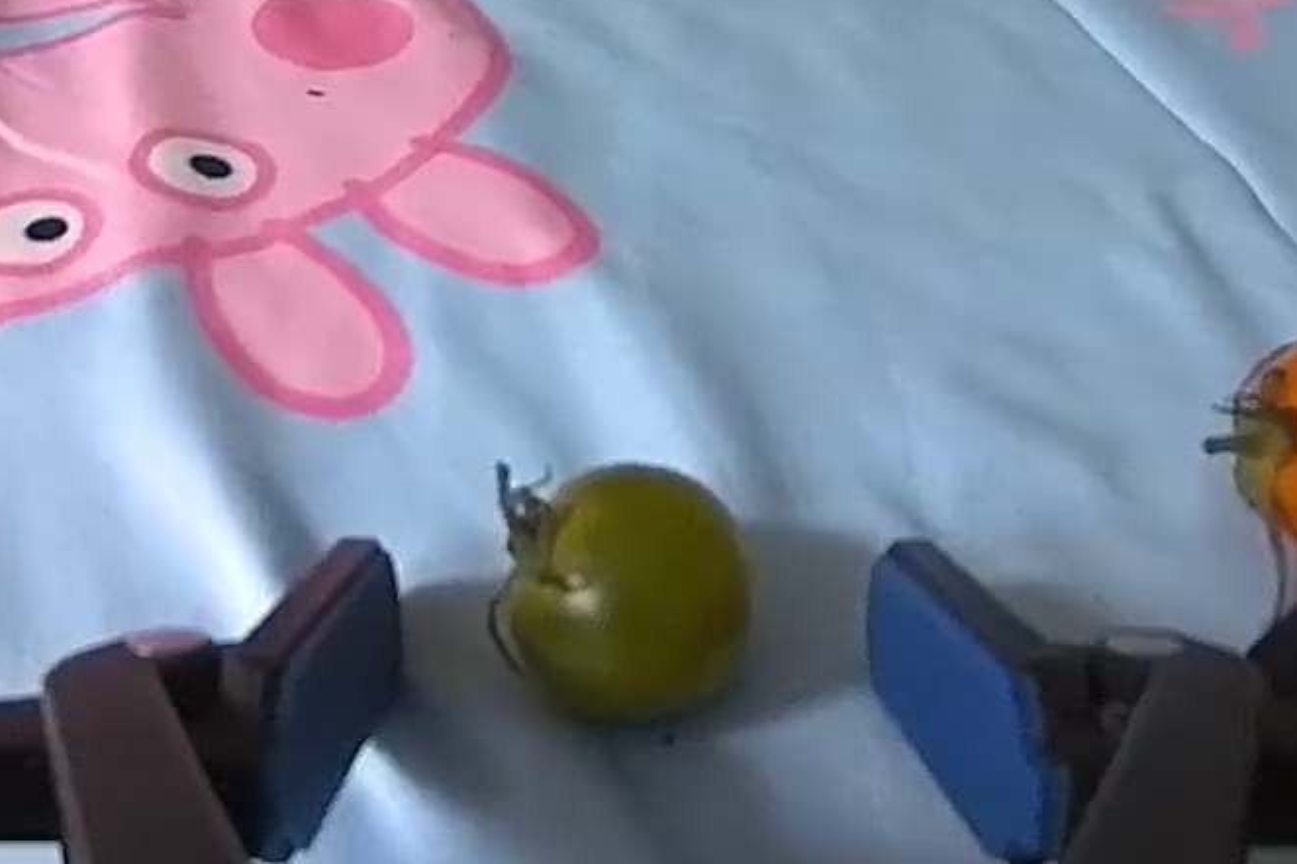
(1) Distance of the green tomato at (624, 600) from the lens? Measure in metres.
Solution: 0.145
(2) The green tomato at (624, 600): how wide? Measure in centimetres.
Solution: 2.6
